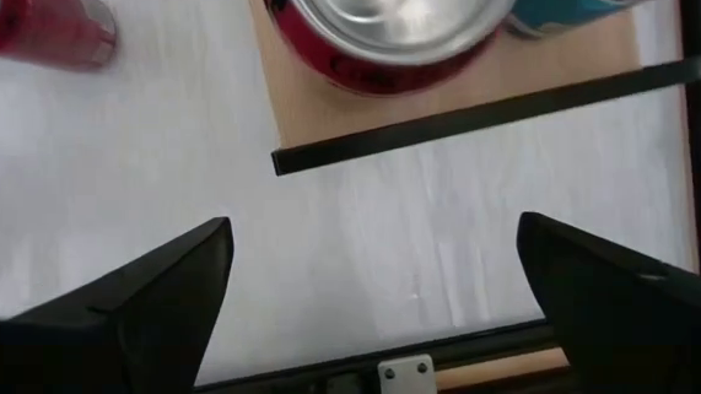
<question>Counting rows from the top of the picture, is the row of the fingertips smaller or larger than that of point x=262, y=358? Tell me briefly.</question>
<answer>The row number is smaller for the fingertips.</answer>
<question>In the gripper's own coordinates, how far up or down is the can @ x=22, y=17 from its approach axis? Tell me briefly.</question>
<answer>Shift 5.9 cm up.</answer>
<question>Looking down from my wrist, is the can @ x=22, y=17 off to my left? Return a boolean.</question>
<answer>true</answer>
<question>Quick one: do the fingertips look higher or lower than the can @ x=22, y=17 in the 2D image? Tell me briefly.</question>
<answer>In the 2D image, the fingertips appear lower than the can @ x=22, y=17.</answer>
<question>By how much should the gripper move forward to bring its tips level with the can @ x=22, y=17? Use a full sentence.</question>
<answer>Projected onto the approach axis, the distance from the fingertips to the can @ x=22, y=17 comes to 15.5 cm.</answer>
